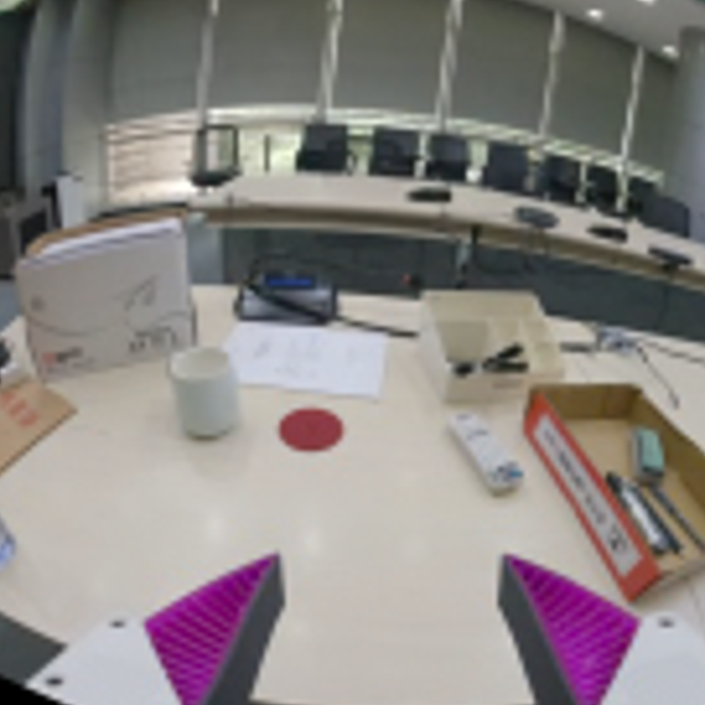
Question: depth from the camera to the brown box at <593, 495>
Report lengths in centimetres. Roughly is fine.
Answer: From the viewpoint of this photo, the brown box at <593, 495> is 47 centimetres away.

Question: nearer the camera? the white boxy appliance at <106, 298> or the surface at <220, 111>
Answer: The nearer to the camera, of the white boxy appliance at <106, 298> and the surface at <220, 111>, is the white boxy appliance at <106, 298>.

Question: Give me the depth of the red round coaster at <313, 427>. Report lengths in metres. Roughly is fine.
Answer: The camera is separated from the red round coaster at <313, 427> by 0.63 metres.

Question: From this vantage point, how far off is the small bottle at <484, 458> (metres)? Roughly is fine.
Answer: The estimated depth of the small bottle at <484, 458> from the camera is 0.55 metres.

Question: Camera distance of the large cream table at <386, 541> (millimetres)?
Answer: Looking through the camera, the large cream table at <386, 541> is about 467 millimetres away.

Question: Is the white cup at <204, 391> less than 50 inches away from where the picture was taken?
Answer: yep

